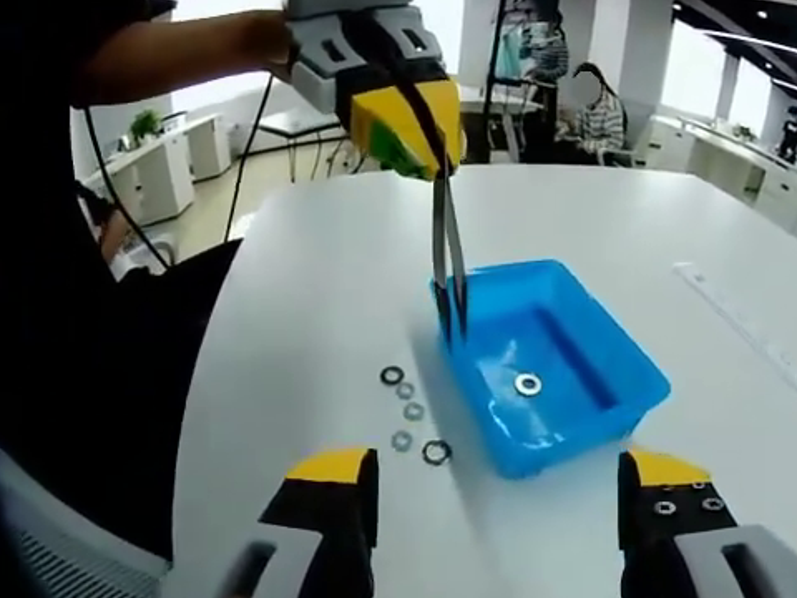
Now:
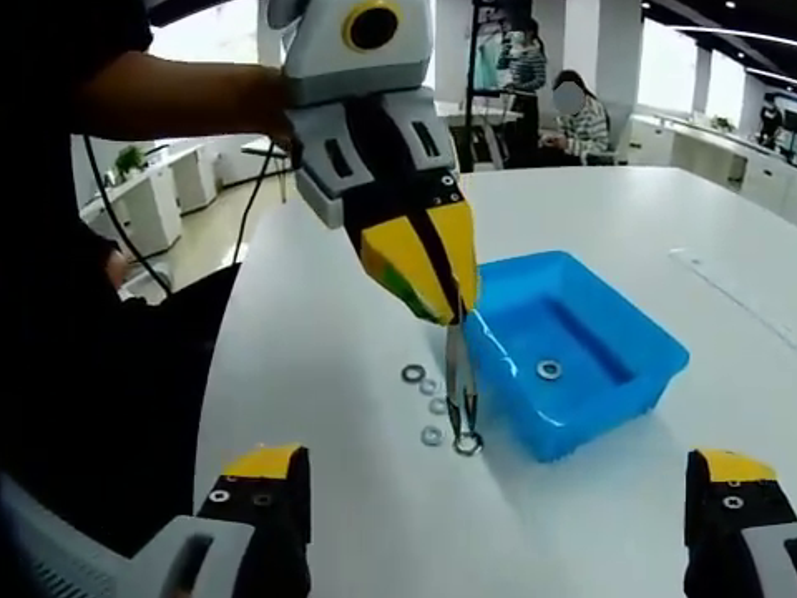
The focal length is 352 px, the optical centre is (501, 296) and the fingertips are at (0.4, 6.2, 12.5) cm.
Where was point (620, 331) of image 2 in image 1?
[606, 353]
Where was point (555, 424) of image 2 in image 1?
[522, 442]
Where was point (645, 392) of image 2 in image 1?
[622, 421]
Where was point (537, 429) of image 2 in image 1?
[503, 445]
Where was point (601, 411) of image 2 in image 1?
[574, 434]
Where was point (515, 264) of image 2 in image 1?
[506, 271]
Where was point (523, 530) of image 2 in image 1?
[481, 545]
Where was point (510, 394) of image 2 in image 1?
[483, 405]
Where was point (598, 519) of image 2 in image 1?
[558, 542]
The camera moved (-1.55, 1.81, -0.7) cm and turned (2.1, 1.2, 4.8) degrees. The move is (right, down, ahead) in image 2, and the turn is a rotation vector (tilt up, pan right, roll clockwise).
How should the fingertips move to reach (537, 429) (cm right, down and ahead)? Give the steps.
Match in image 1: (503, 445)
Lens distortion: too large to triangulate
Depth ≈ 18.9 cm
Right of the camera ≈ 2.0 cm
Down from the camera ≈ 7.6 cm
From the fingertips = (right, down, depth) - fingertips = (2.0, 7.6, 18.9) - (0.4, 6.2, 12.5) = (1.6, 1.4, 6.4) cm
Is that point where the fingertips would close? no
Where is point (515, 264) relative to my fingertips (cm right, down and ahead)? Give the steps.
Match in image 1: (506, 271)
Lens distortion: small
With the camera's turn undone = (506, 271) rotated by (-2.1, -1.2, -4.8) degrees = (497, 284)
Disparity in y = 284 - 264 = 20 px
Pixels from centre = 284 - 296 = -12 px
Depth = (focal length × move down - pixels from centre × move ahead) / disparity = (352 × 1.81 - (-12) × (-0.7)) / 20 = (637.12 - 8.4) / 20 = 628.72 / 20 = 31.4 cm
Right of the camera = (x - centre x) × depth / focal length = (515 - 501) × 31.4 / 352 = 1.2 cm
Down from the camera = (y - centre y) × depth / focal length = (264 - 296) × 31.4 / 352 = -2.9 cm
From the fingertips = (right, down, depth) - fingertips = (1.2, -2.9, 31.4) - (0.4, 6.2, 12.5) = (0.8, -9.1, 18.9) cm
Is that point where the fingertips would close? no
